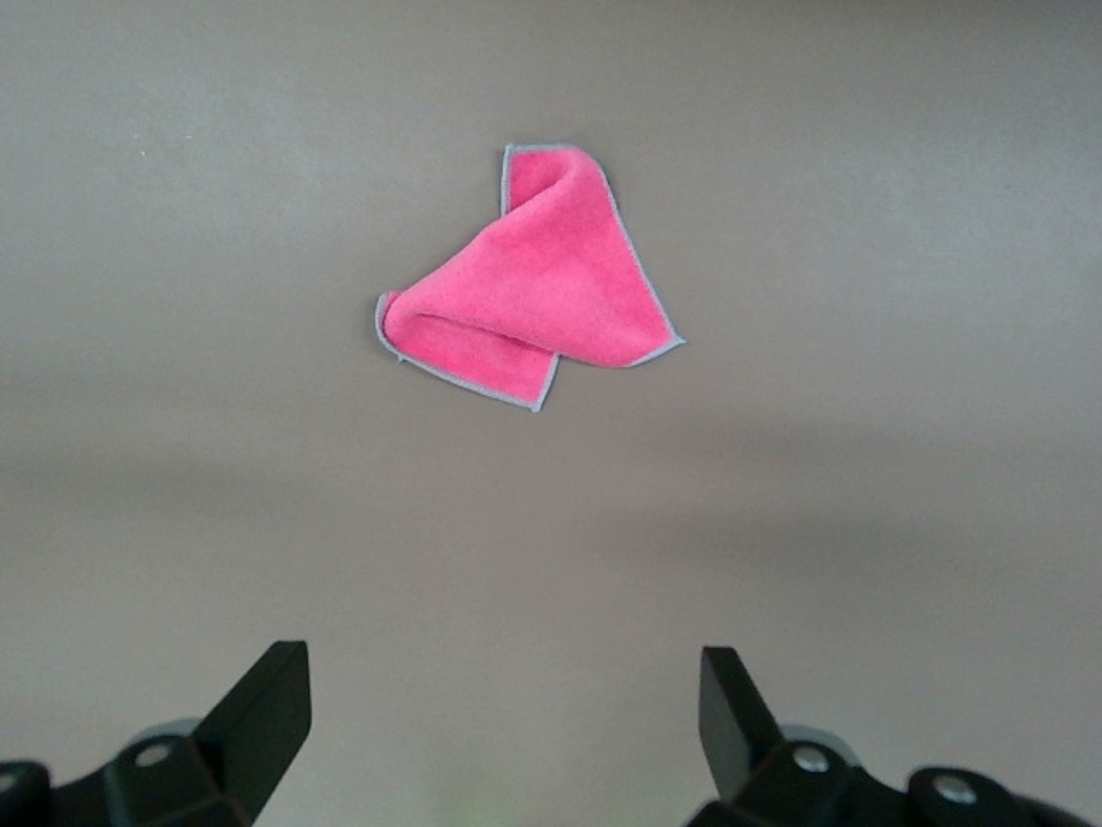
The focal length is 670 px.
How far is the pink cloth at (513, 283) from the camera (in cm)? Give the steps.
Real span ≈ 21.3 cm
Opposite edges: (385, 345), (624, 231)
Span in the image = √((624 − 385)² + (345 − 231)²) = 265 px
Depth = focal length × real span / span in the image = 670 × 21.3 / 265 = 53.9 cm
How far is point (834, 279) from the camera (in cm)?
53.9
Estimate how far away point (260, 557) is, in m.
0.590
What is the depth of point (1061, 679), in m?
0.625
